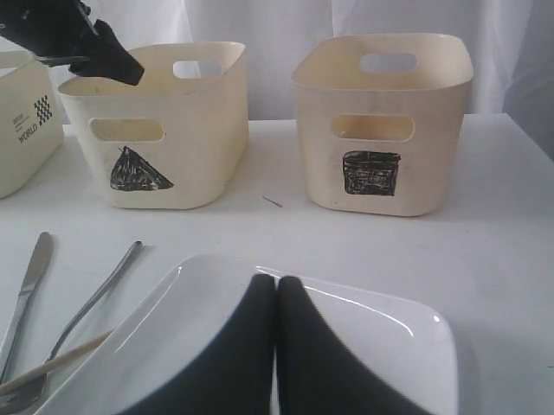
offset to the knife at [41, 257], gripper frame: 22.6 cm to the left; 13.3 cm down; 27.4 cm forward.
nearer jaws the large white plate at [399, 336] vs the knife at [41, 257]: The large white plate.
